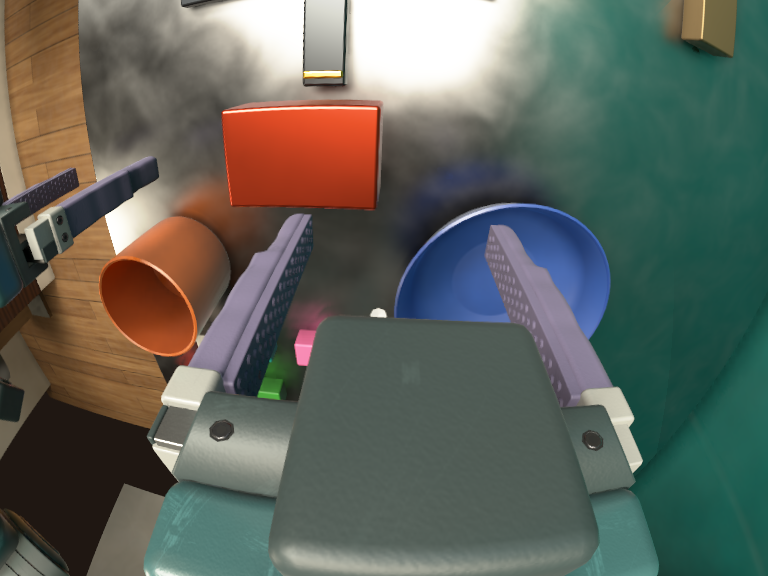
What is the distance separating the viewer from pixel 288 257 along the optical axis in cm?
12.8

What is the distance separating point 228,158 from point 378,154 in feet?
0.236

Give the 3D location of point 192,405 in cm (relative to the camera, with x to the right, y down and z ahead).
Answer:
(-4.2, 2.5, 7.0)

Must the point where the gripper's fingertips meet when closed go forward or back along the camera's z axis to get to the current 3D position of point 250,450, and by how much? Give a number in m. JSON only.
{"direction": "back", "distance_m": 0.112}

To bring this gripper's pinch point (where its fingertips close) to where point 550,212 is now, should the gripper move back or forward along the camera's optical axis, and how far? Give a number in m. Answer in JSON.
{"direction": "forward", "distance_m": 0.040}

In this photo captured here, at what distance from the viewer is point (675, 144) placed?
0.703 feet

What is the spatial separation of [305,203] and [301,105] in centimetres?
4.7

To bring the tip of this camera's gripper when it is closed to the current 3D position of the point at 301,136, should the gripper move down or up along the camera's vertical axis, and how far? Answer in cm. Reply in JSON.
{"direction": "up", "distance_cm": 4.4}

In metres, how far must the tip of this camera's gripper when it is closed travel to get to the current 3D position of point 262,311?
0.083

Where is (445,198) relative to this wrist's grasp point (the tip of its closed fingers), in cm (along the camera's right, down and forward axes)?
(3.6, -4.0, 8.9)

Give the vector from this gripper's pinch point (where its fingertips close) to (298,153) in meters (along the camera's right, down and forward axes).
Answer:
(-0.047, -0.037, -0.009)

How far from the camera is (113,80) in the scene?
20.3 centimetres

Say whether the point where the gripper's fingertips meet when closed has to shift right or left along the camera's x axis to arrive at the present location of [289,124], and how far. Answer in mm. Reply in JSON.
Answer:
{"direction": "left", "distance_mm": 50}

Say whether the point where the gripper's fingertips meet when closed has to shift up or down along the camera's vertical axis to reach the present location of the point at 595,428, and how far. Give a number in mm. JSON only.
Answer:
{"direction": "down", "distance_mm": 51}

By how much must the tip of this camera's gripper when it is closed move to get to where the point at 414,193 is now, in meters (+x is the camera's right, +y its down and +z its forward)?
(0.014, -0.043, 0.088)

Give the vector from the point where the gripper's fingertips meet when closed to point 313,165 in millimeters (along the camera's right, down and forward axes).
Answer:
(-40, -32, -6)

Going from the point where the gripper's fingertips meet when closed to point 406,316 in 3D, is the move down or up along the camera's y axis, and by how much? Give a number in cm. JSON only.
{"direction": "down", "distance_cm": 4.5}

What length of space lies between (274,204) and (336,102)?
5.8 centimetres

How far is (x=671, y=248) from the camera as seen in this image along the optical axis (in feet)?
0.867

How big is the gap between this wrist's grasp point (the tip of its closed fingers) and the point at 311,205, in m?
0.045
